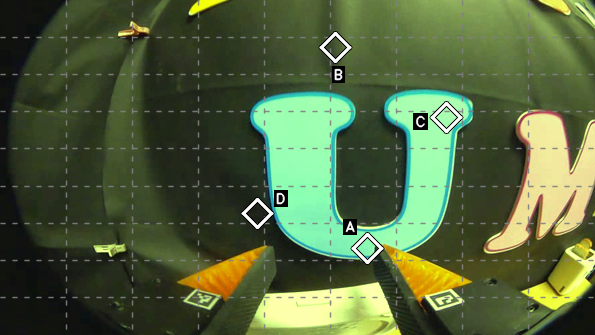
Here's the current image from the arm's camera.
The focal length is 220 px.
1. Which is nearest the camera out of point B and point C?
point C
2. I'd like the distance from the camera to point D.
around 39.5 cm
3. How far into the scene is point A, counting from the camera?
around 32.8 cm
